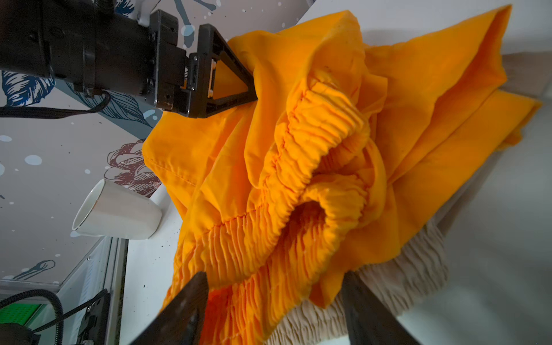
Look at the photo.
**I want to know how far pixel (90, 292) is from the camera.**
41.6 cm

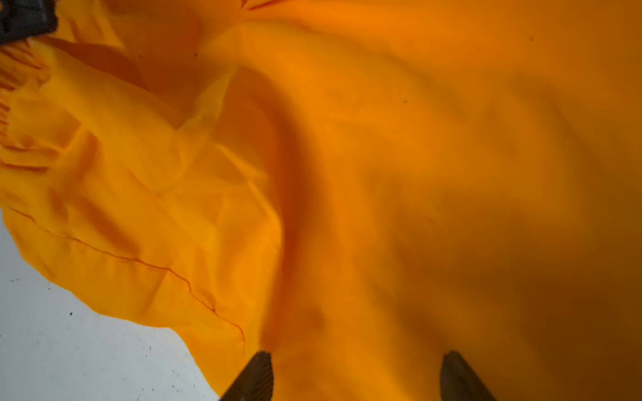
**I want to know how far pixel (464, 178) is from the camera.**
12.8 cm

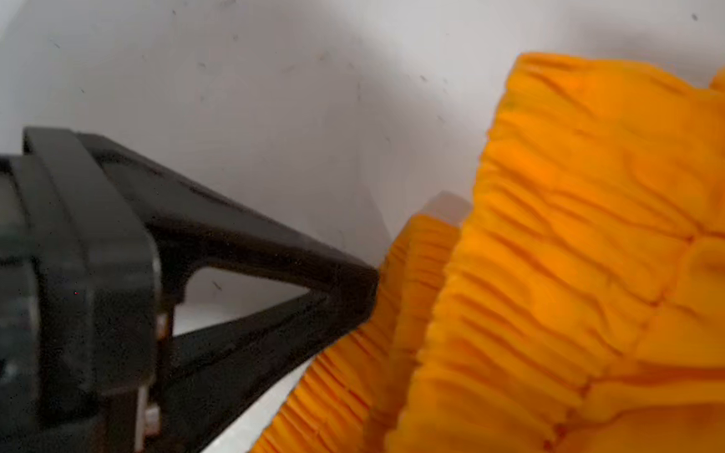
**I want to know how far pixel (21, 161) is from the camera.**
10.0 cm

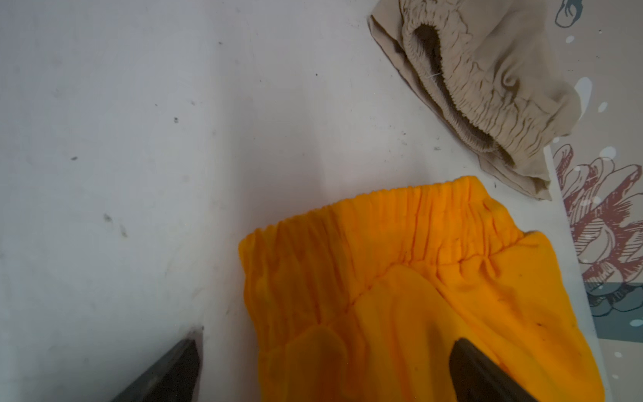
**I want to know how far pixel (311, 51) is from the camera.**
16.0 cm

